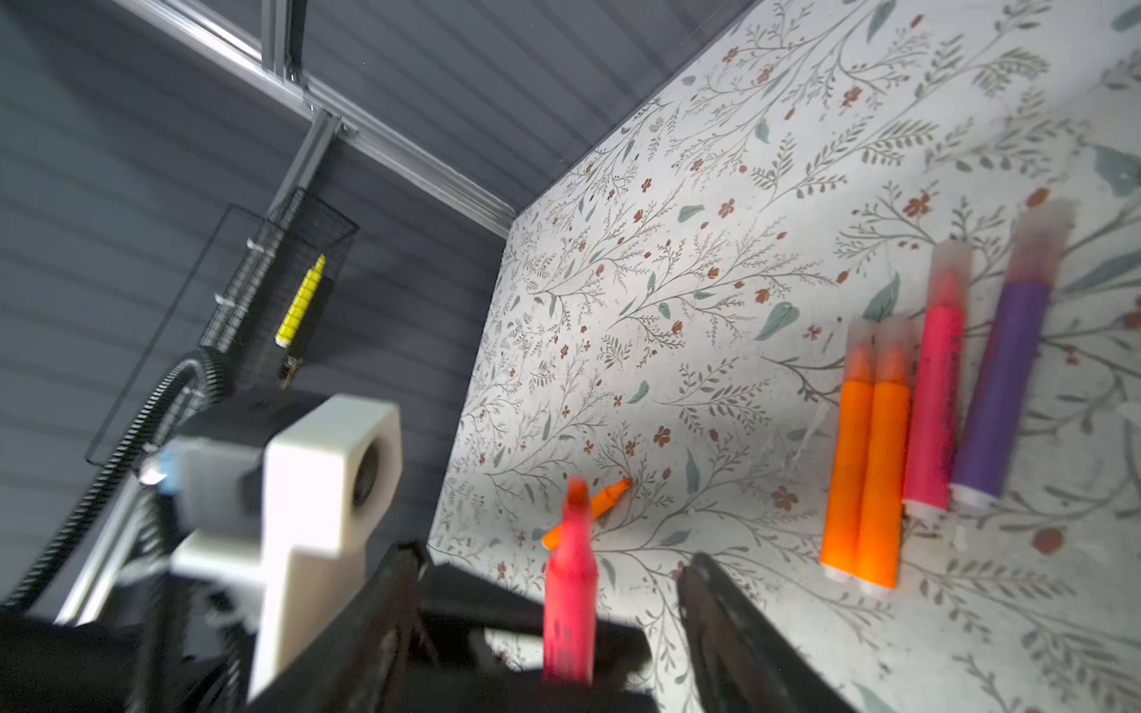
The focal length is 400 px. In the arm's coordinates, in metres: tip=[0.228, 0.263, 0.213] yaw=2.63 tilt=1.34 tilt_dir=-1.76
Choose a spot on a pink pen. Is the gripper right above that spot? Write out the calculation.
Pink pen: at (572, 568)
Where the gripper would land: (889, 641)
Error right in the image ≈ -0.005 m
Error up in the image ≈ 0.005 m
Image right, in the arm's axes = (cos(yaw), sin(yaw)) = (cos(2.63), sin(2.63)) = (-0.872, 0.490)
Image up, in the arm's axes = (-sin(yaw), cos(yaw)) = (-0.490, -0.872)
Move = error right × image right + error up × image up = -0.005 × (-0.872, 0.490) + 0.005 × (-0.490, -0.872) = (0.002, -0.007) m
New position = tip + move = (0.228, 0.263) + (0.002, -0.007) = (0.230, 0.256) m
Distance to move = √(0.002² + (-0.007)²) = 0.007 m
Lined up (within 0.02 m)? 0.007 < 0.02, so yes
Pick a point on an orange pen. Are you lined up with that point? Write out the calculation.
Orange pen: at (845, 496)
Where the gripper would land: (889, 641)
Error right in the image ≈ 0.014 m (measured parallel to the ground, though from here the point appears left of the landing spot)
Error up in the image ≈ 0.057 m
Image right, in the arm's axes = (cos(yaw), sin(yaw)) = (cos(2.63), sin(2.63)) = (-0.872, 0.490)
Image up, in the arm's axes = (-sin(yaw), cos(yaw)) = (-0.490, -0.872)
Move = error right × image right + error up × image up = 0.014 × (-0.872, 0.490) + 0.057 × (-0.490, -0.872) = (-0.040, -0.043) m
New position = tip + move = (0.228, 0.263) + (-0.040, -0.043) = (0.188, 0.220) m
Distance to move = √((-0.040)² + (-0.043)²) = 0.059 m
Lined up (within 0.02 m)? 0.059 ≥ 0.02, so no
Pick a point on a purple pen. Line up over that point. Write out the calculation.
Purple pen: at (968, 491)
Where the gripper would land: (889, 641)
Error right in the image ≈ 0.059 m
Error up in the image ≈ 0.044 m
Image right, in the arm's axes = (cos(yaw), sin(yaw)) = (cos(2.63), sin(2.63)) = (-0.872, 0.490)
Image up, in the arm's axes = (-sin(yaw), cos(yaw)) = (-0.490, -0.872)
Move = error right × image right + error up × image up = 0.059 × (-0.872, 0.490) + 0.044 × (-0.490, -0.872) = (-0.073, -0.009) m
New position = tip + move = (0.228, 0.263) + (-0.073, -0.009) = (0.155, 0.254) m
Distance to move = √((-0.073)² + (-0.009)²) = 0.074 m
Already lined up (within 0.02 m)? 0.074 ≥ 0.02, so no
